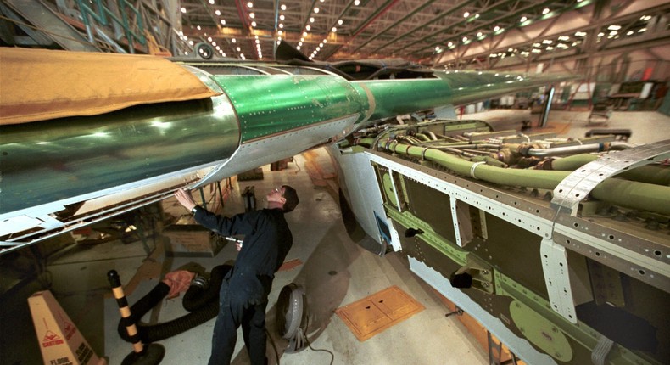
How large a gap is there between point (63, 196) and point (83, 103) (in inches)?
23.0

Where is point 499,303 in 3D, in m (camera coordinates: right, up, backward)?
(1.47, -1.08, -2.18)

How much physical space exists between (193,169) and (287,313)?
2149 millimetres

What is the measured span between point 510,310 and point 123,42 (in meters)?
7.23

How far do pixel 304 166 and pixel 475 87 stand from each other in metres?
7.67

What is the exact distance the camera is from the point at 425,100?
4.95m

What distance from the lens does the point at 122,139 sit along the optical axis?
1586 mm

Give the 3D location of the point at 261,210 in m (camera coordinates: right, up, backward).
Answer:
(-0.89, -0.35, -2.97)

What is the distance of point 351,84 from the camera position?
142 inches

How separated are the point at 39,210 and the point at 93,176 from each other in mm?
353

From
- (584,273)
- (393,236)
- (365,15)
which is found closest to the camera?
(584,273)

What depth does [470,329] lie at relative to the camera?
10.6ft

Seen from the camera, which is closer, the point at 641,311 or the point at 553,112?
the point at 641,311

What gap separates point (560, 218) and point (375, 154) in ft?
7.39

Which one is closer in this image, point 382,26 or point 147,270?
point 147,270

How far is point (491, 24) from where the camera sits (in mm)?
15906

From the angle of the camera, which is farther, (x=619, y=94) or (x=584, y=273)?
(x=619, y=94)

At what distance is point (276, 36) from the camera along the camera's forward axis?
59.0 feet

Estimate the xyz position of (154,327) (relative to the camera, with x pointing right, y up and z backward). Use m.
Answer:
(-2.44, -1.96, -3.30)

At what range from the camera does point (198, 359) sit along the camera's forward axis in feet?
9.80

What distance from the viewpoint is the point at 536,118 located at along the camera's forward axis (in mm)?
10648

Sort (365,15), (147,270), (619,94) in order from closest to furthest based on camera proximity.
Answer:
1. (147,270)
2. (619,94)
3. (365,15)

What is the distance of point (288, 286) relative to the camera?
3.34 metres
